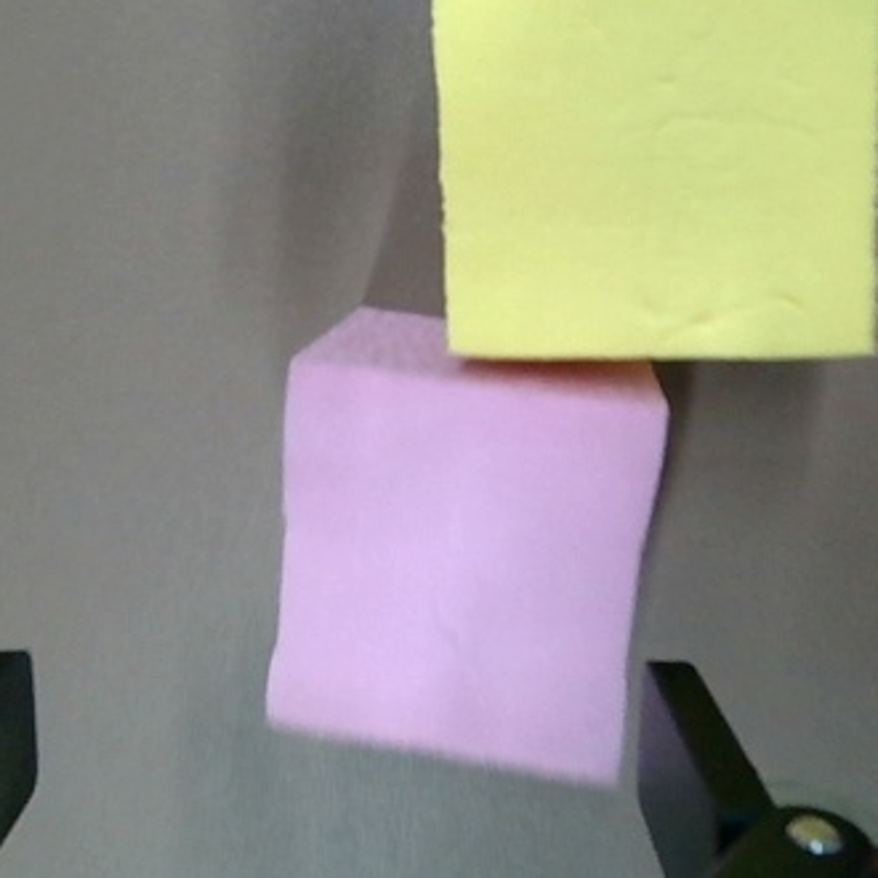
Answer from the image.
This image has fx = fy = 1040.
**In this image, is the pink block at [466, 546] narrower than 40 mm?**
No

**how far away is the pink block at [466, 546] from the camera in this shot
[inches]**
About 6.3 in

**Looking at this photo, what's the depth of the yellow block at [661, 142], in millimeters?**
About 145 mm

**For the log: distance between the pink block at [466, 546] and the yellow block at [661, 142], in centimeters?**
About 6.7 cm

